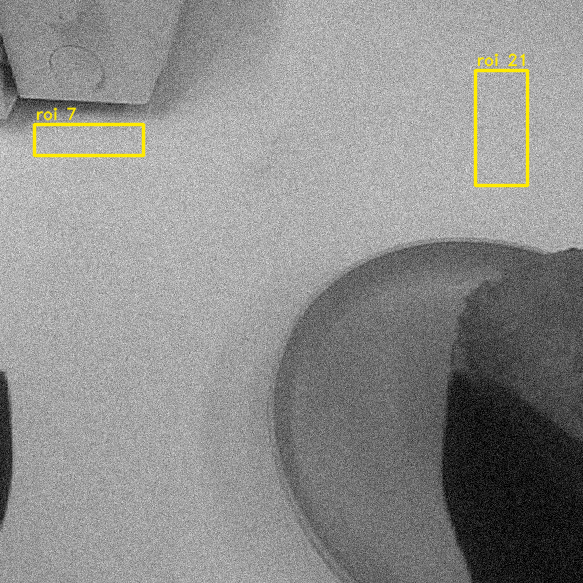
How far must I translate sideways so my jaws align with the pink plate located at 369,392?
Right 73 millimetres.

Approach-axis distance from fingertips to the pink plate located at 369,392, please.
223 millimetres.

